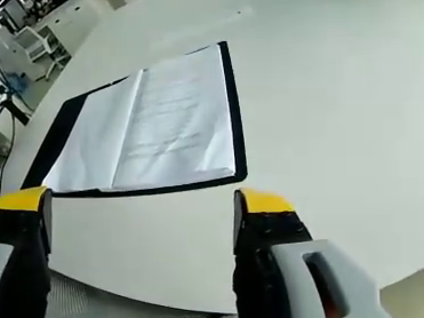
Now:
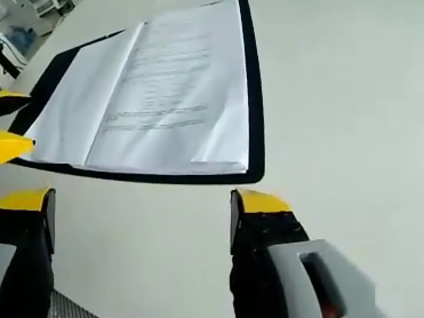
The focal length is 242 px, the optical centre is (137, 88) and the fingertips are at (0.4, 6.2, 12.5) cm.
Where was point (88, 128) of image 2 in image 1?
[110, 160]
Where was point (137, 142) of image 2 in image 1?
[152, 165]
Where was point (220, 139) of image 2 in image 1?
[213, 154]
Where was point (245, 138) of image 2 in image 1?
[231, 151]
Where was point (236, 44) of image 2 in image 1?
[219, 83]
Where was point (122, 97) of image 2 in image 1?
[135, 134]
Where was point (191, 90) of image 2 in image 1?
[189, 123]
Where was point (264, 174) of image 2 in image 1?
[247, 175]
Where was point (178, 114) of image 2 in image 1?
[181, 141]
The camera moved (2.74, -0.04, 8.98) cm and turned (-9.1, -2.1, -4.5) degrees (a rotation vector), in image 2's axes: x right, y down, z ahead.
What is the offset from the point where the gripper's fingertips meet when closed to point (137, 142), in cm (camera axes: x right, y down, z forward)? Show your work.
Same point in image 1: (152, 165)
Lens distortion: small
Corrected for the turn = (152, 165) rotated by (9.1, 2.1, 4.5) degrees = (156, 126)
Shift in x = 156 - 137 = 19 px
Pixels from centre = 156 - 137 = 19 px
Depth = (focal length * move right - pixels from centre * move ahead) / shift = (242 * 2.74 - 19 * 8.98) / 19 = (663.08 - 170.62) / 19 = 492.46 / 19 = 25.9 cm
Right of the camera = (x - centre x) * depth / focal length = (137 - 137) * 25.9 / 242 = 0.0 cm
Down from the camera = (y - centre y) * depth / focal length = (142 - 88) * 25.9 / 242 = 5.8 cm
From the fingertips = (right, down, depth) - fingertips = (0.0, 5.8, 25.9) - (0.4, 6.2, 12.5) = (-0.4, -0.4, 13.4) cm
Would closing now pinch that exact spot? no
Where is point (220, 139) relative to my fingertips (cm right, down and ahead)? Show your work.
Same point in image 1: (213, 154)
Lens distortion: too large to triangulate
Depth by eye: about 20.7 cm
Right of the camera: about 7.5 cm
Down from the camera: about 4.7 cm
From the fingertips = (right, down, depth) - fingertips = (7.5, 4.7, 20.7) - (0.4, 6.2, 12.5) = (7.1, -1.5, 8.2) cm
Would closing now pinch that exact spot? no
